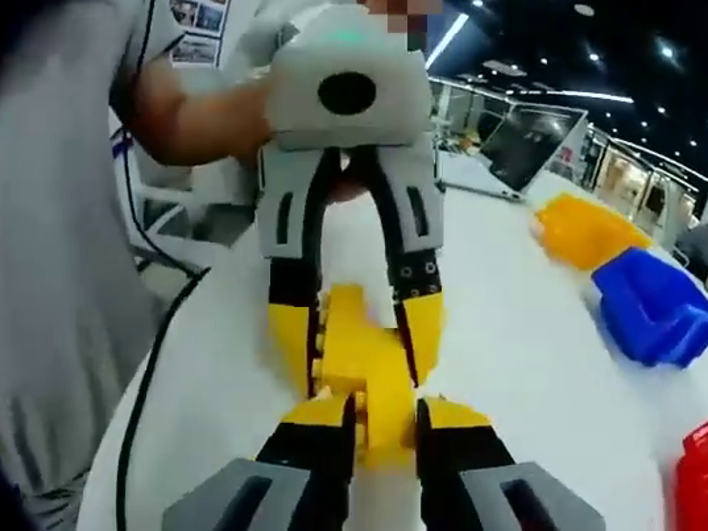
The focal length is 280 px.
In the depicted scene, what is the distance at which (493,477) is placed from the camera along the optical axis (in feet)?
0.150

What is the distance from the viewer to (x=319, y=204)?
5.52 inches

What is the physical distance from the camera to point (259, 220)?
131 millimetres

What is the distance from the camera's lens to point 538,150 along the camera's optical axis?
0.453 metres

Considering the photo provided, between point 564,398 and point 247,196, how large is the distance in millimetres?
638

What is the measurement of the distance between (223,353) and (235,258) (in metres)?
0.101

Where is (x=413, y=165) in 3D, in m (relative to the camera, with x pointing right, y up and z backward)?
(0.029, 0.051, -0.134)

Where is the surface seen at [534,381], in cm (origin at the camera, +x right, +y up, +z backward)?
(11.6, -7.7, -14.2)

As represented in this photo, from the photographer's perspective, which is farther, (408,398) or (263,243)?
(263,243)

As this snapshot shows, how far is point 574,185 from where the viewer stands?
1.077 metres

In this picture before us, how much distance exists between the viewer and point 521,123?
0.568 m

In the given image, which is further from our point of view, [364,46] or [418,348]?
[418,348]

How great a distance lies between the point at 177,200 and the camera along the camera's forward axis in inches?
19.59

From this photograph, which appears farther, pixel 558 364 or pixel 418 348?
pixel 558 364

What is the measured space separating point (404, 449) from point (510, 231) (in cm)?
35.0

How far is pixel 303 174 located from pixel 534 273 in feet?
0.853

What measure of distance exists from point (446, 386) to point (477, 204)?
1.190 feet

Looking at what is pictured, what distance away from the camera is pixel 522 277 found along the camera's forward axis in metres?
0.249

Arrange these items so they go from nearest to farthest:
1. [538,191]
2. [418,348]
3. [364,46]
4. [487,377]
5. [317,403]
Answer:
[364,46] → [317,403] → [418,348] → [487,377] → [538,191]

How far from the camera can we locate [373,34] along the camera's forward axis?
0.073 m

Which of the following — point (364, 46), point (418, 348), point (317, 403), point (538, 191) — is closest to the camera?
point (364, 46)

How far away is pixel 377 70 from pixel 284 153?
6.8cm

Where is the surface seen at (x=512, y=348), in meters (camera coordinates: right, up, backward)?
(0.110, -0.059, -0.167)
